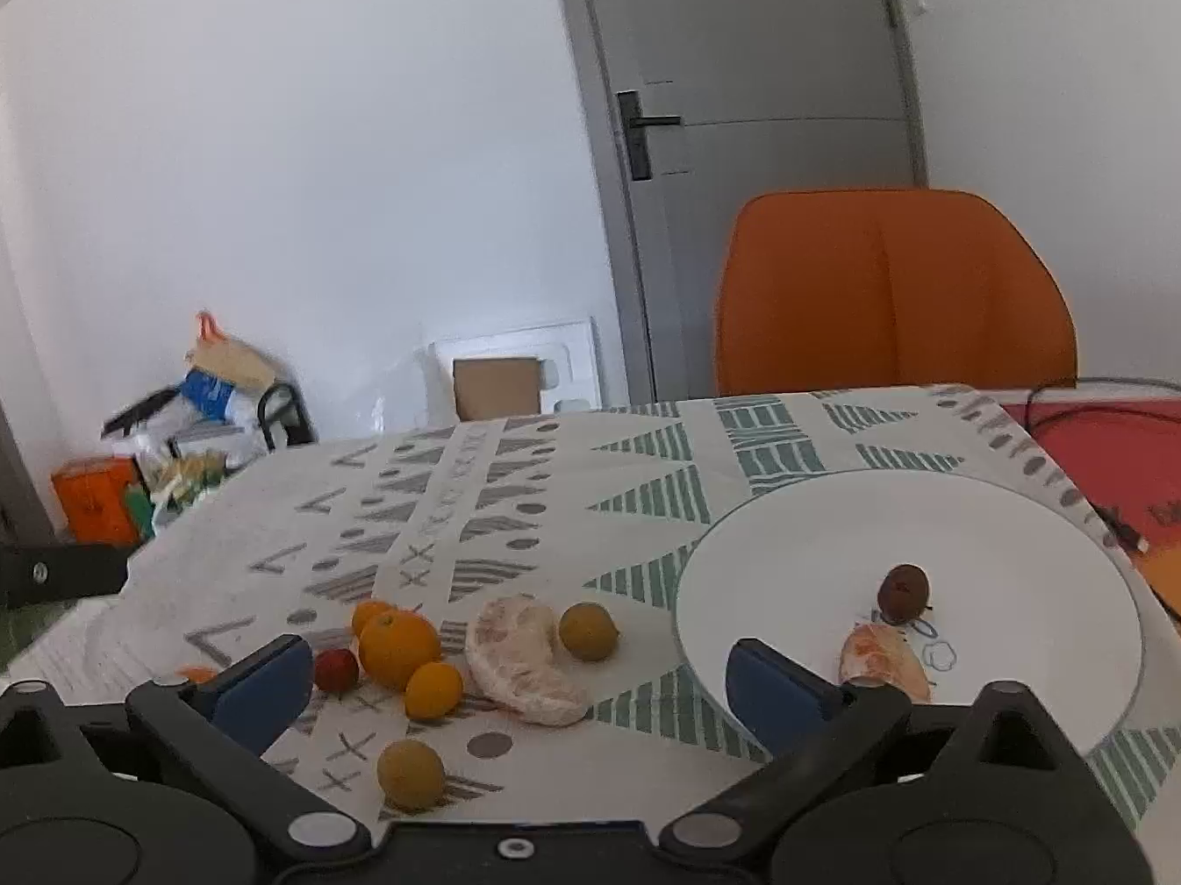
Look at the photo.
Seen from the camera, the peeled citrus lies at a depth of 27.8 cm.
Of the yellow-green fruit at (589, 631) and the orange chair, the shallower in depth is the yellow-green fruit.
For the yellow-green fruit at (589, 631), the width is 2.6 cm.
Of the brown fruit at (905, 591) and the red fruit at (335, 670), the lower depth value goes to the brown fruit.
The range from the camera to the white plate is 24.4 cm.
